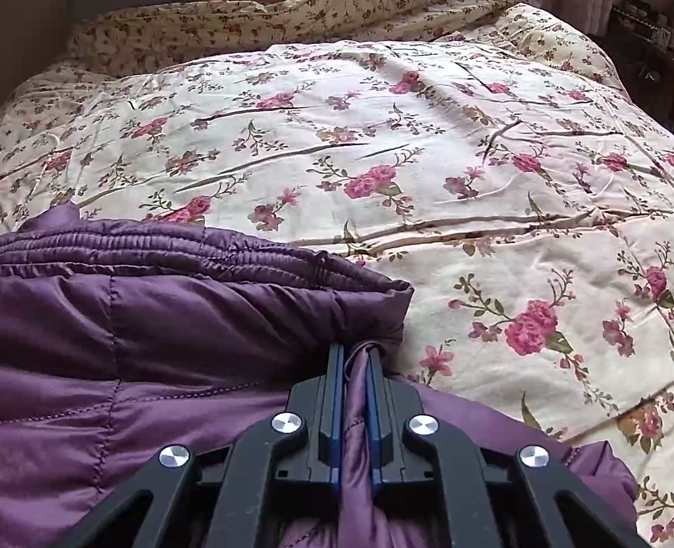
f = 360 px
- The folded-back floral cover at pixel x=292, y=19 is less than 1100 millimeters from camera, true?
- yes
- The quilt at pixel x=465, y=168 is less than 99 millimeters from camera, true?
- no
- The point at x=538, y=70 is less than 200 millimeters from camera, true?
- no
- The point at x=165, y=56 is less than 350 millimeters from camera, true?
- no
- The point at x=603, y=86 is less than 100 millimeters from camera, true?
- no
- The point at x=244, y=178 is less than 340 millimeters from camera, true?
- yes
